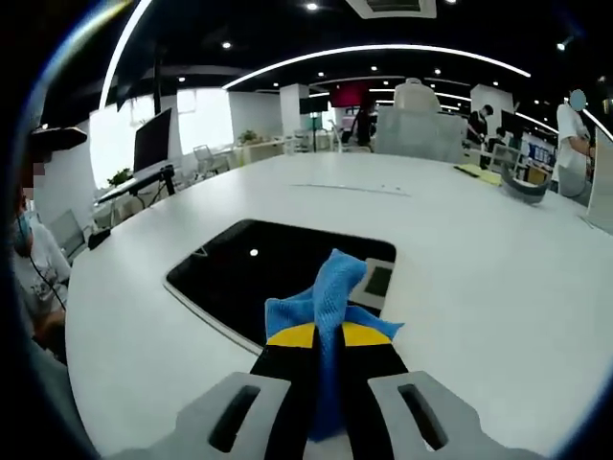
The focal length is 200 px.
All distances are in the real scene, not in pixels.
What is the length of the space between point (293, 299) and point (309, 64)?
5734mm

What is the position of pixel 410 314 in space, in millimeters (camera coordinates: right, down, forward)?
(70, 61, 136)

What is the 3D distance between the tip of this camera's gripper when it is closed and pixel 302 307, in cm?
2.4

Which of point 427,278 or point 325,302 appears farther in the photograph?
point 427,278

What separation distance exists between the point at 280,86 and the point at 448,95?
5.456 metres

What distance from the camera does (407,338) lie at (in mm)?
118

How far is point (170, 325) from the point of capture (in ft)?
0.434

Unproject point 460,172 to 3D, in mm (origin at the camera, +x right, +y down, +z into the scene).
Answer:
(526, -237, 595)

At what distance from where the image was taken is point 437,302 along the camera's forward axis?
14.2 centimetres

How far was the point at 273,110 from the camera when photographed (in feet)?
19.018

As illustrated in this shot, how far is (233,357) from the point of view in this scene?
11.3 cm

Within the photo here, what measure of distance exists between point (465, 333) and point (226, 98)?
632.1 cm

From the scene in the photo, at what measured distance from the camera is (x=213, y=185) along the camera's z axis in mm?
600

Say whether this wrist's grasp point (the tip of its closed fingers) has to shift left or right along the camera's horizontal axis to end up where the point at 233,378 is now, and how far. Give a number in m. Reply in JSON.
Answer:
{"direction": "left", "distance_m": 0.042}

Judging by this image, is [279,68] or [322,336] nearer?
[322,336]

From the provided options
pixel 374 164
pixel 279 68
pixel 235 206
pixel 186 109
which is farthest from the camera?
pixel 279 68

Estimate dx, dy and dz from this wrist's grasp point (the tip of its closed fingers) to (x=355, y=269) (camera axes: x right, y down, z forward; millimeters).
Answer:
(13, -33, 2)

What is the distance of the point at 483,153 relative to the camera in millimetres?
1849

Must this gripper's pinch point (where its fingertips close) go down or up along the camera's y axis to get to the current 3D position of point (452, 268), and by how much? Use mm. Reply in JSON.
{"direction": "up", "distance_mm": 21}

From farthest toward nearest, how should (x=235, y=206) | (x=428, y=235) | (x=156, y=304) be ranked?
(x=235, y=206) > (x=428, y=235) > (x=156, y=304)

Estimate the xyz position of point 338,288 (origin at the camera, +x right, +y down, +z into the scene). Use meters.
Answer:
(0.012, 0.032, 0.117)

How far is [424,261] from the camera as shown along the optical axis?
19.0 centimetres

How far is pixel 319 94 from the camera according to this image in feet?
19.528

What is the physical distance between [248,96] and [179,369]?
6786mm

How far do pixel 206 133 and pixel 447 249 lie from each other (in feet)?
18.526

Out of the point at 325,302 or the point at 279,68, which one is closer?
the point at 325,302

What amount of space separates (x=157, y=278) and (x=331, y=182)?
15.81 inches
